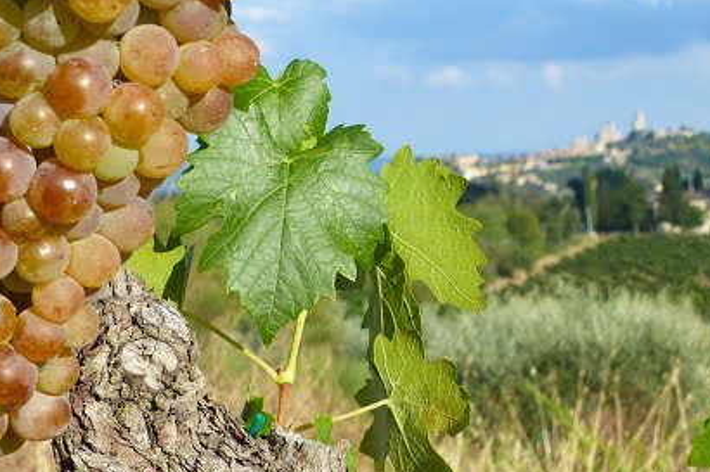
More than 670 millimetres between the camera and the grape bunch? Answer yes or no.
no
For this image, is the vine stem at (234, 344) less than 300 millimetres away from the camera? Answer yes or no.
no
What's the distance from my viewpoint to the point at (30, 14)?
roughly 484 millimetres
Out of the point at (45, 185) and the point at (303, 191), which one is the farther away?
the point at (303, 191)
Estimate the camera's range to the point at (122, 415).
roughly 533 millimetres
